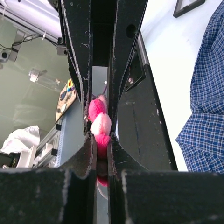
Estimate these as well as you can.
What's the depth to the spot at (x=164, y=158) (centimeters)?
~30.1cm
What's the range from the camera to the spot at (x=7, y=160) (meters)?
~0.890m
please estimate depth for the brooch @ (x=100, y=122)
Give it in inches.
~4.8in
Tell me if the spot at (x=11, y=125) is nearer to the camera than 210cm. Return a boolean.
true
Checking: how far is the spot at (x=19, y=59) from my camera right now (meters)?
~0.951m
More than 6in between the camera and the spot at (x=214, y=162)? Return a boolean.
true
